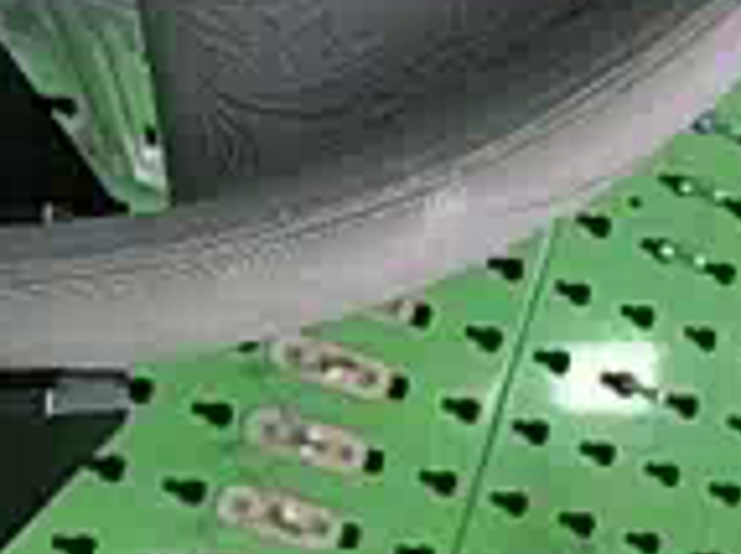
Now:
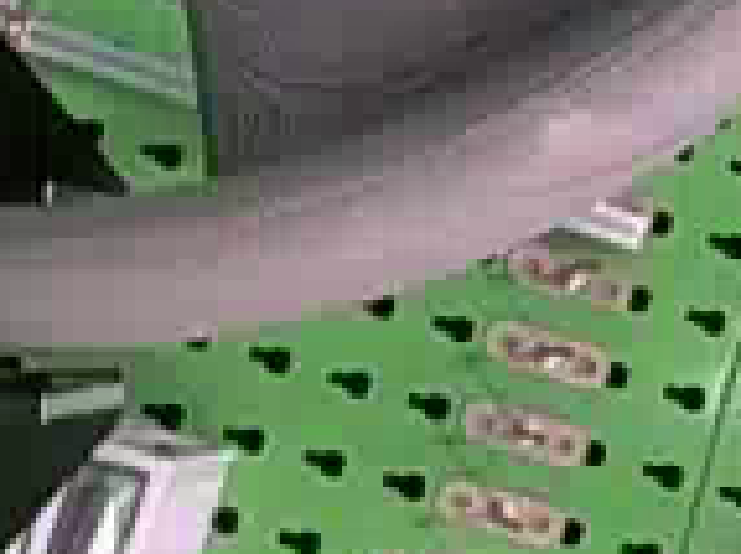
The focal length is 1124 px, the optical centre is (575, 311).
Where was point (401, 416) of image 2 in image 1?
[184, 423]
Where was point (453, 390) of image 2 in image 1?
[237, 399]
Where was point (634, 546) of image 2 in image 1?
[409, 548]
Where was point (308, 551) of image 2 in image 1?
out of view
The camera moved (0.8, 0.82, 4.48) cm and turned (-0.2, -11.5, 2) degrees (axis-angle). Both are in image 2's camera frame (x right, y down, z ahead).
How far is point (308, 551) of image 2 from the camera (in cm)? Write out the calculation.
In image 1: out of view, so can't triangulate
Depth by eye ≈ 69.0 cm
